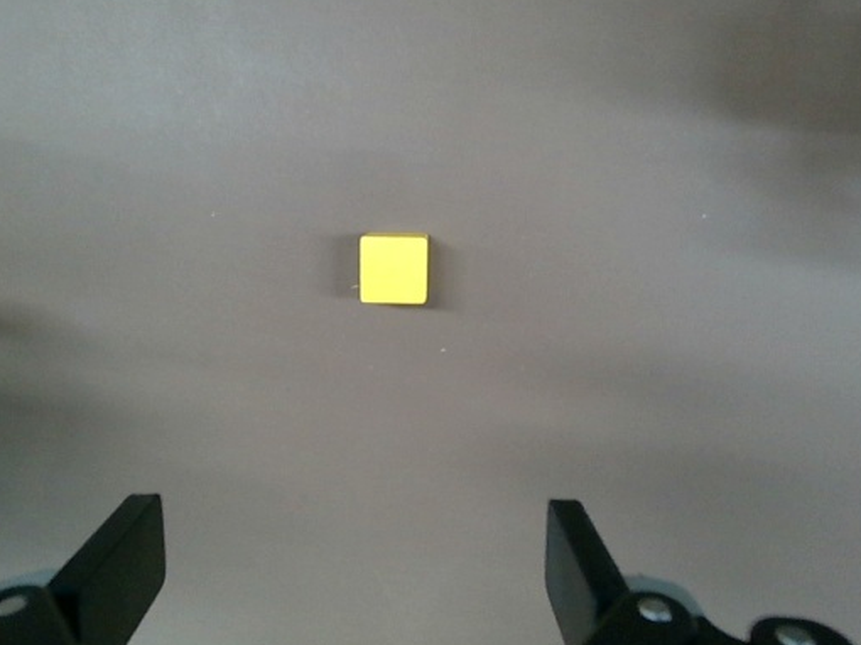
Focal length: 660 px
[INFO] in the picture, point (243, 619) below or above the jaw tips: below
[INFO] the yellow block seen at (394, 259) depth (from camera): 20.0 inches
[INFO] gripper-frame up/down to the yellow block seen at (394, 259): up by 1.3 inches
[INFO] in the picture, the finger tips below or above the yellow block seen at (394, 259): below
